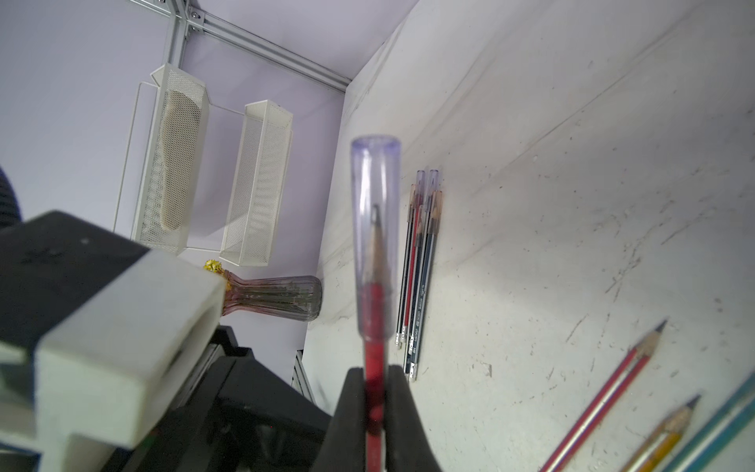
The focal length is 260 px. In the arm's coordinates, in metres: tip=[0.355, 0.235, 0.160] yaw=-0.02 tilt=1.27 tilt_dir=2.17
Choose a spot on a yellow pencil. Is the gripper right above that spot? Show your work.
Yellow pencil: pixel (664, 438)
Where the gripper would land: (591, 375)
Error right in the image: about 0.024 m
Error up in the image: about -0.024 m
Image right, in the arm's axes = (cos(yaw), sin(yaw)) = (cos(-0.02), sin(-0.02)) = (1.000, -0.020)
Image up, in the arm's axes = (-sin(yaw), cos(yaw)) = (0.020, 1.000)
Move = error right * image right + error up * image up = 0.024 * (1.000, -0.020) + (-0.024) * (0.020, 1.000) = (0.024, -0.024) m
New position = tip + move = (0.355, 0.235) + (0.024, -0.024) = (0.379, 0.211) m
Distance to move = sqrt(0.024^2 + (-0.024)^2) = 0.034 m
Lined up (within 0.02 m)? 0.034 >= 0.02, so no
